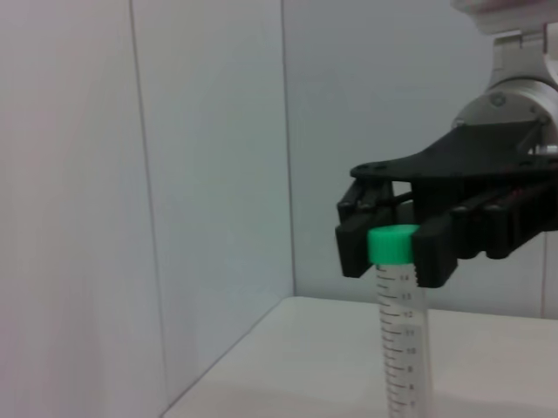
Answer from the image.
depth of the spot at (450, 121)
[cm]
78.5 cm.

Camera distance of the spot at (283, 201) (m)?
0.875 m.

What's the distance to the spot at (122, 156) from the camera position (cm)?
49.4 cm.

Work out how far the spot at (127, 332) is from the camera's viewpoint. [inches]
20.1 in.

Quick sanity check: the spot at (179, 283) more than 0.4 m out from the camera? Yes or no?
Yes.

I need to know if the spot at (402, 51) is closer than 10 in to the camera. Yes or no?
No.

